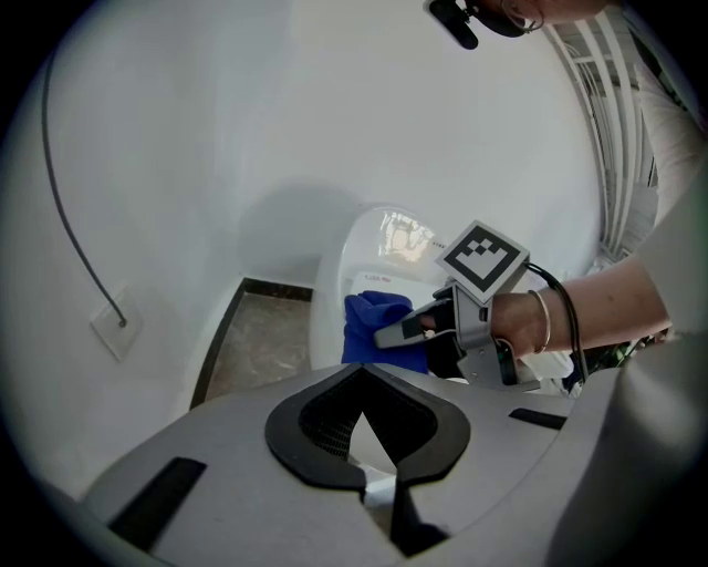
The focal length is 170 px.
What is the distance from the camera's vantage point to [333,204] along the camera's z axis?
647 millimetres

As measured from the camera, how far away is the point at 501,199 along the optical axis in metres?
0.77

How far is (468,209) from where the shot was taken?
77.3 cm

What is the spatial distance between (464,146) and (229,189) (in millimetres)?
1013

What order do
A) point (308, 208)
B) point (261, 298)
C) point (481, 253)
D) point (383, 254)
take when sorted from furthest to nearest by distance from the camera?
point (261, 298) → point (308, 208) → point (383, 254) → point (481, 253)

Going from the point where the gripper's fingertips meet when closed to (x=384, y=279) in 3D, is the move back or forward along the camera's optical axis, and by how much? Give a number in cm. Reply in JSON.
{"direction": "forward", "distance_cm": 29.5}

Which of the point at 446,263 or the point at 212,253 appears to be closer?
the point at 446,263

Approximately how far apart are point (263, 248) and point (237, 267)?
6.85 inches

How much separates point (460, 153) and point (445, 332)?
878 millimetres

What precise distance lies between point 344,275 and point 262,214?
51.4 cm

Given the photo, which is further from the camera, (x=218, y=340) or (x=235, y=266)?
(x=235, y=266)

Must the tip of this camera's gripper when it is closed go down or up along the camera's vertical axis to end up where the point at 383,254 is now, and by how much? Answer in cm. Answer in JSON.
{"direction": "up", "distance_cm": 13.1}

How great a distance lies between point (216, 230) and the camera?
460 mm

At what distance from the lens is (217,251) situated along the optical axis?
0.49 m

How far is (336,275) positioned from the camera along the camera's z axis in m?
0.34

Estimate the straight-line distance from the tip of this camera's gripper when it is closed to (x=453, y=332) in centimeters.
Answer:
9.2

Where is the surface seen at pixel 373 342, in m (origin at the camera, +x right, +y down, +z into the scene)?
(0.018, 0.077, 0.205)

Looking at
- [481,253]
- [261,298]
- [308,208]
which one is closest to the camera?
[481,253]

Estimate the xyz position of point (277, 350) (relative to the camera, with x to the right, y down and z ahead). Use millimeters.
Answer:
(-338, 281, 622)

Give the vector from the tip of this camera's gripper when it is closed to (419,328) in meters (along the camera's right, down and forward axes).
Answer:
(0.055, -0.006, 0.055)

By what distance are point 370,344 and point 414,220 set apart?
385 mm

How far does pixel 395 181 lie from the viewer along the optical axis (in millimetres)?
635

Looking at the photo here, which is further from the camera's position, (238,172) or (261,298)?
(261,298)

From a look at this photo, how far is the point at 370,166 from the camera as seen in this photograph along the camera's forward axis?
1.922 ft

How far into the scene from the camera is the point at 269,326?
696 millimetres

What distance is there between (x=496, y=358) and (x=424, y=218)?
43.9 centimetres

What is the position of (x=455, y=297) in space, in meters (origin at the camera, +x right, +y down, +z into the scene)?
(0.085, 0.013, 0.136)
